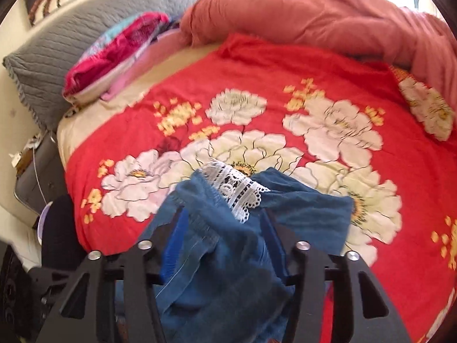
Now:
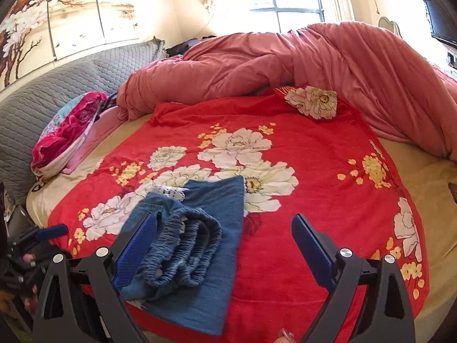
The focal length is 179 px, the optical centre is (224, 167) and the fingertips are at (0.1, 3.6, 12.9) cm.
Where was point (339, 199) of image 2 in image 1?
[425, 270]
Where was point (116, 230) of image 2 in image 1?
[141, 214]
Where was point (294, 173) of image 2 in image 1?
[400, 208]
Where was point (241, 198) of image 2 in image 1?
[344, 242]
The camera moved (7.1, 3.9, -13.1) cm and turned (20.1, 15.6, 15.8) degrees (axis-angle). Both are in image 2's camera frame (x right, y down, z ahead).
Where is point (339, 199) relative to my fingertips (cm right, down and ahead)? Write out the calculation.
Match in image 1: (425, 270)
Lens distortion: too large to triangulate
Depth: about 23.5 cm
Right of the camera: about 18.3 cm
Down from the camera: about 5.2 cm
Offset = (right, down, depth) - fingertips = (18.3, 5.2, 23.5) - (0.1, 3.6, 12.9) = (18.2, 1.6, 10.6) cm
Is that point where the fingertips would close? no
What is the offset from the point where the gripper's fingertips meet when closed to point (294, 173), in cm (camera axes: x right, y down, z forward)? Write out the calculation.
Match in image 1: (400, 208)
Lens distortion: too large to triangulate
Depth: about 31.0 cm
Right of the camera: about 12.9 cm
Down from the camera: about 1.2 cm
Offset = (right, down, depth) - fingertips = (12.9, 1.2, 31.0) - (0.1, 3.6, 12.9) = (12.8, -2.4, 18.1) cm
Is that point where the fingertips would close? no
